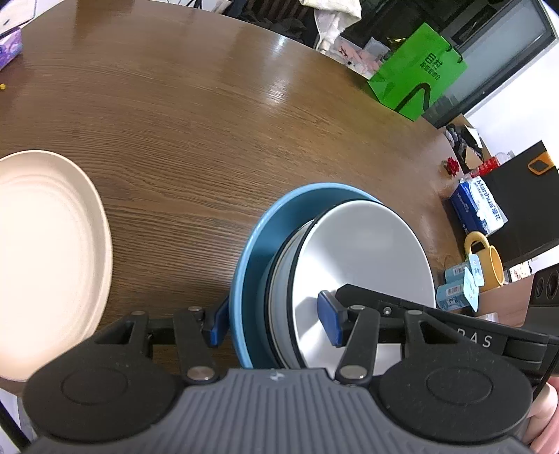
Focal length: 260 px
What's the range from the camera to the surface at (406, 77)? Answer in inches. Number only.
20.7
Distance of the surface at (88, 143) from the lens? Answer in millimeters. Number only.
226
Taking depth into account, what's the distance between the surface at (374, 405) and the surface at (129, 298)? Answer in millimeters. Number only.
215
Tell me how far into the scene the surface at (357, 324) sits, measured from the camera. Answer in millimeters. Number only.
88
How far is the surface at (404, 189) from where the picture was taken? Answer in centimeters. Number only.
46.9
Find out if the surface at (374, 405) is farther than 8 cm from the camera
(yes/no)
No
